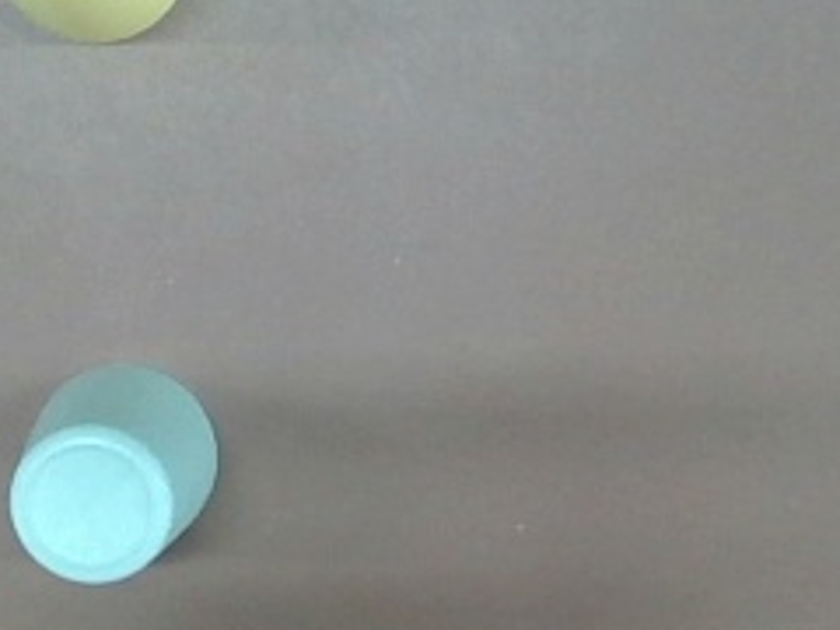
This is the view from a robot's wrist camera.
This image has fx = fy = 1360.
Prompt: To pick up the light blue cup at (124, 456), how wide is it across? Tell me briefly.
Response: About 6.7 centimeters across.

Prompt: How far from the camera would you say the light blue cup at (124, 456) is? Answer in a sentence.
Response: I'd estimate 46.1 centimeters.

